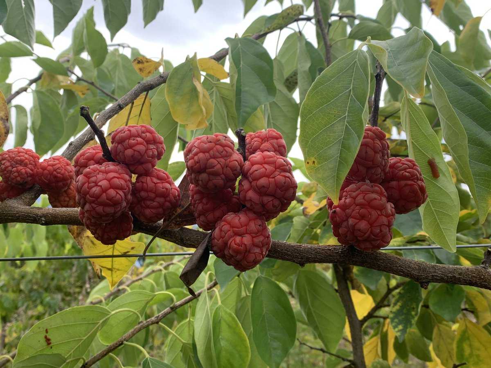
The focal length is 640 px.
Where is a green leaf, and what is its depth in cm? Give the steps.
Position in the image: (335, 120)
Opposite edges: (320, 185), (350, 52)
Apparent span = √((350 − 320)² + (185 − 52)²) = 136 px
Real span ≈ 6.3 cm
Distance = focal length × real span / apparent span = 640 × 6.3 / 136 = 29.6 cm
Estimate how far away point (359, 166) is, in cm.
32.3
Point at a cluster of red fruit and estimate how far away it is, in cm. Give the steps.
Position in the image: (252, 196)
Opposite edges: (241, 270), (247, 134)
Apparent span = √((247 − 241)² + (270 − 134)²) = 136 px
Real span ≈ 6.8 cm
Distance = focal length × real span / apparent span = 640 × 6.8 / 136 = 32.0 cm
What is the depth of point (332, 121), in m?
0.30
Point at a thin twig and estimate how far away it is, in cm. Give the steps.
Position in the image: (97, 133)
Opposite edges: (82, 106), (113, 162)
Apparent span = √((113 − 82)² + (162 − 106)²) = 64 px
Real span ≈ 3.3 cm
Distance = focal length × real span / apparent span = 640 × 3.3 / 64 = 33.0 cm
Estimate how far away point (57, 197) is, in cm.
41.5
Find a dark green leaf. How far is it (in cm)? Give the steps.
Position in the image: (250, 76)
Opposite edges: (244, 124), (246, 37)
Apparent span = √((246 − 244)² + (124 − 37)²) = 87 px
Real span ≈ 6.0 cm
Distance = focal length × real span / apparent span = 640 × 6.0 / 87 = 44.1 cm
